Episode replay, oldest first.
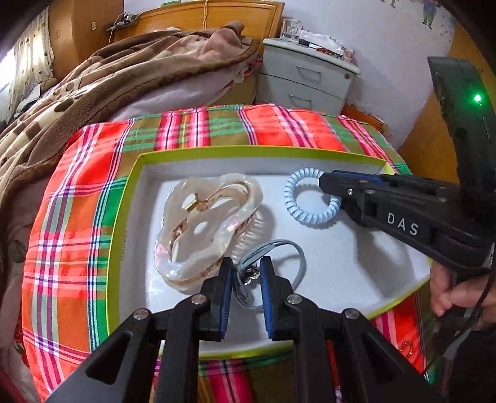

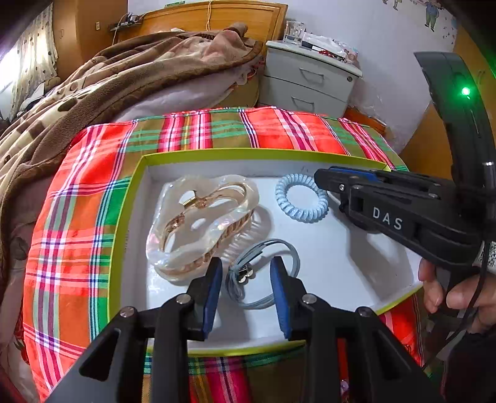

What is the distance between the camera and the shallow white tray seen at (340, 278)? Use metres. 0.137 metres
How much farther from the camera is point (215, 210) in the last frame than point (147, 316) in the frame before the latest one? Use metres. 0.095 metres
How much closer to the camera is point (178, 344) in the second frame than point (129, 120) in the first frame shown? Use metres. 0.163 metres
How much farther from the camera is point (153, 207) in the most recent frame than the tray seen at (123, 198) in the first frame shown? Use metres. 0.036 metres
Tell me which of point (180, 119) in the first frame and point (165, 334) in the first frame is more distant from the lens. Point (180, 119) in the first frame
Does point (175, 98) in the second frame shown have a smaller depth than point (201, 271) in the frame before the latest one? Nope
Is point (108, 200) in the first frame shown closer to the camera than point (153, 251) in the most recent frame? Nope
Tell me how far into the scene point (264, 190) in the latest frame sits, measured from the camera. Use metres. 0.176 metres
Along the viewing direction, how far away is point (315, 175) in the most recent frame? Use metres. 0.167 metres
